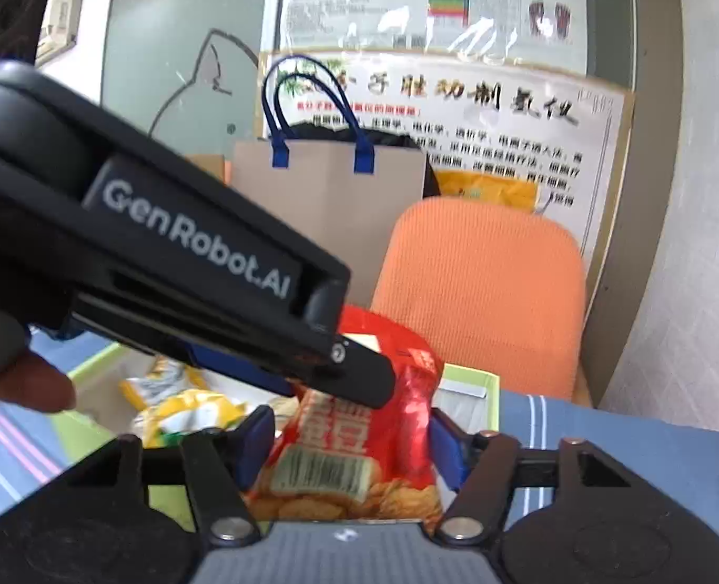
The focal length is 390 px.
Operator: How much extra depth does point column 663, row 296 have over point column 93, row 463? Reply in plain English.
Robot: Roughly 0.639 m.
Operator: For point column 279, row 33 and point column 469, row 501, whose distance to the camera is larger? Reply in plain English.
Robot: I think point column 279, row 33.
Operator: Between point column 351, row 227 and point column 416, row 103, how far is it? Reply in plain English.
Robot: Approximately 0.383 m.
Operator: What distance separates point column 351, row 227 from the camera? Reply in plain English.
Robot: Its depth is about 0.784 m.
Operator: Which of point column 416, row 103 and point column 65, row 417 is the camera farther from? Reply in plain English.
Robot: Point column 416, row 103 is further away.
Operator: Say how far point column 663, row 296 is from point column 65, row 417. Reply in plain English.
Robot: It's about 1.028 m.
